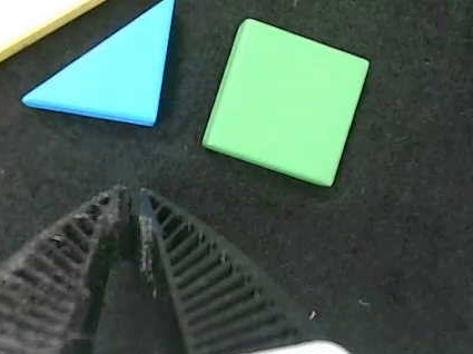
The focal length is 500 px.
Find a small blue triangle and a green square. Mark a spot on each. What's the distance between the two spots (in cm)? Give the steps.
Small blue triangle: at (115, 81), depth: about 12.9 cm
Green square: at (289, 87), depth: about 13.1 cm
Offset across the image: about 4.5 cm
Depth offset = 13.1 - 12.9 = 0.2 cm
Total distance = sqrt(offset across the image^2 + depth offset^2) = sqrt(4.5^2 + 0.2^2) = 4.5 cm
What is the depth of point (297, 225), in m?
0.14
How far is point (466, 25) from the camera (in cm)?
14.6
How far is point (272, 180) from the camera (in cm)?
13.8
